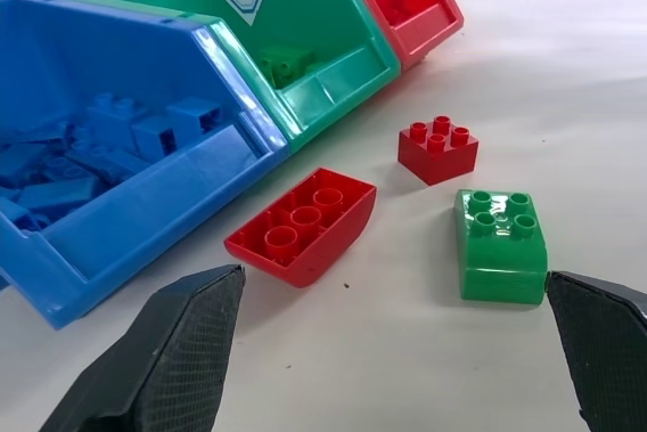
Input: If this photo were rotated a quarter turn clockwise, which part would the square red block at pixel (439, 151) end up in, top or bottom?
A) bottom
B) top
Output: A
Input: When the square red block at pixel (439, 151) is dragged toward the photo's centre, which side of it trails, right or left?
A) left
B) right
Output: B
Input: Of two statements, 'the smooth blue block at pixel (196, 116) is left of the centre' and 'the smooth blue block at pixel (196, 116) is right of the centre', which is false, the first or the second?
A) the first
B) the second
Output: B
